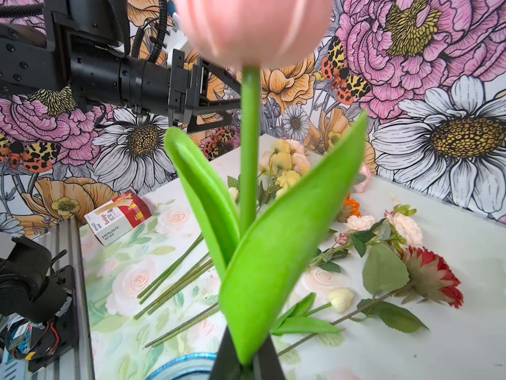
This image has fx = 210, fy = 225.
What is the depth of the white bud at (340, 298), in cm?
34.4
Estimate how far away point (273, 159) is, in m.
0.575
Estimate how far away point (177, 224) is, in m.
0.532
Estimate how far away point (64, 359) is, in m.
0.345
